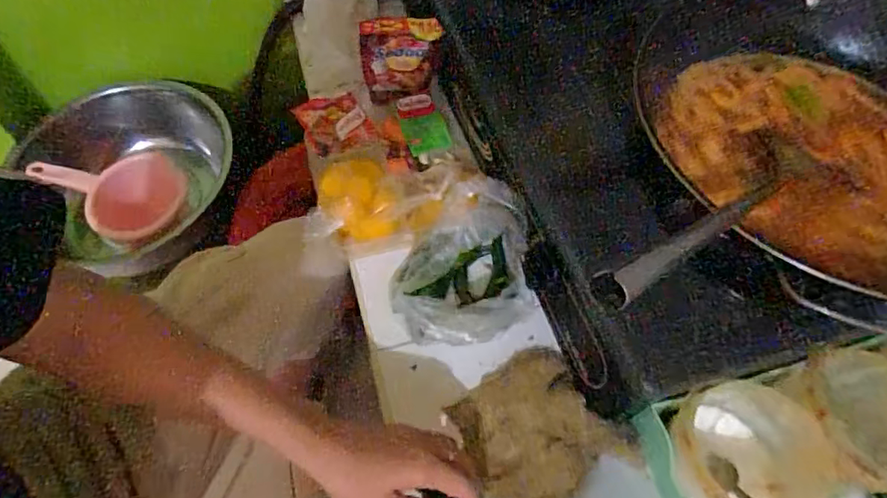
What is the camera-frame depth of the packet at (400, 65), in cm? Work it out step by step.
Opposite edges: (396, 16), (396, 101)
Real span parallel to the image plane ≈ 11.3 cm
Span in pixels = 101 - 16 = 85 px
Focal length ≈ 530 px
Depth = focal length · real span / span in pixels = 530 · 11.3 / 85 = 70.5 cm
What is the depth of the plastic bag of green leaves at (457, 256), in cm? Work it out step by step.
Opposite edges: (486, 179), (485, 342)
Real span parallel to the image plane ≈ 17.1 cm
Span in pixels = √((486 - 485)² + (342 - 179)²) = 163 px
Depth = focal length · real span / span in pixels = 530 · 17.1 / 163 = 55.6 cm
